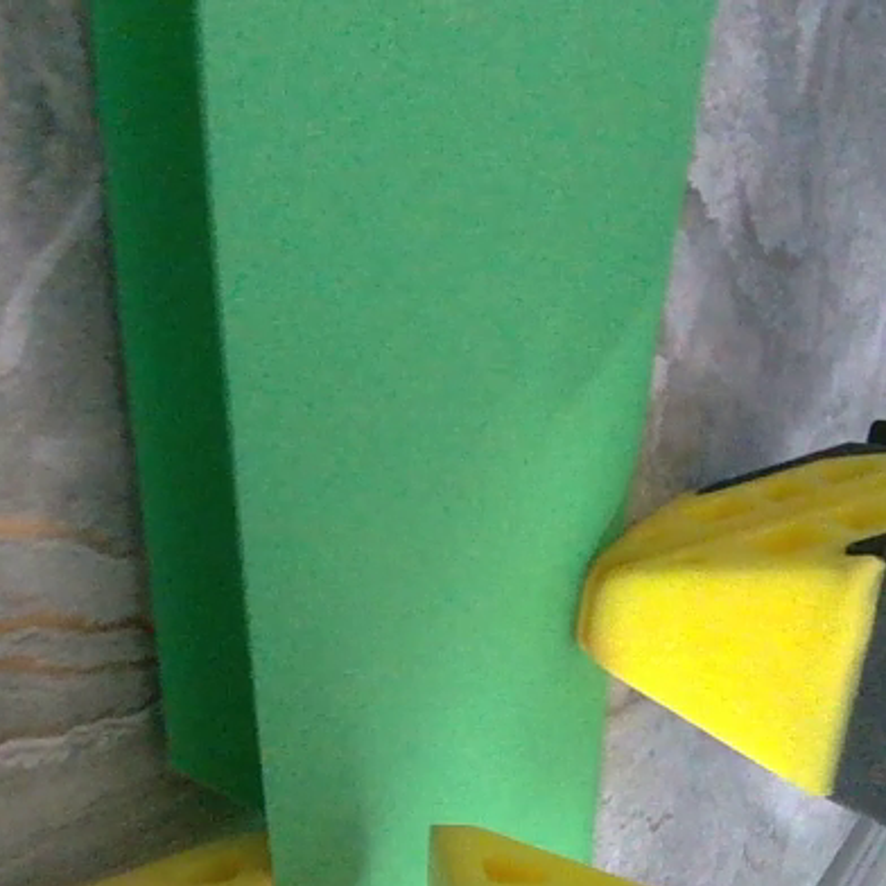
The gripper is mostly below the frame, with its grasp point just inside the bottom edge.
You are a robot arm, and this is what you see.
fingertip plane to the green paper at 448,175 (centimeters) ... 3
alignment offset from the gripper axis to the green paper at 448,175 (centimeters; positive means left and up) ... -1, 7
